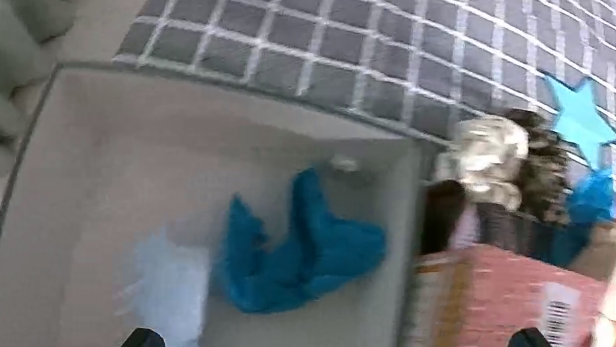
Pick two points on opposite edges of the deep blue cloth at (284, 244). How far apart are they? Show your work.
True span ~ 8.8 cm
Edges: (214, 271), (353, 219)
Apparent span = sqrt((353 - 214)**2 + (271 - 219)**2) = 148 px
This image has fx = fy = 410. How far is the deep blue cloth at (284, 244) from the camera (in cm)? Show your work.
Depth = focal length * true span / apparent span = 410 * 8.8 / 148 = 24.4 cm
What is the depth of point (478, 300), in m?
0.144
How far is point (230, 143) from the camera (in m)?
0.260
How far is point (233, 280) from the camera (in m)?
0.229
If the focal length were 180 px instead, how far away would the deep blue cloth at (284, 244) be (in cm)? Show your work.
Depth = focal length * true span / apparent span = 180 * 8.8 / 148 = 10.7 cm
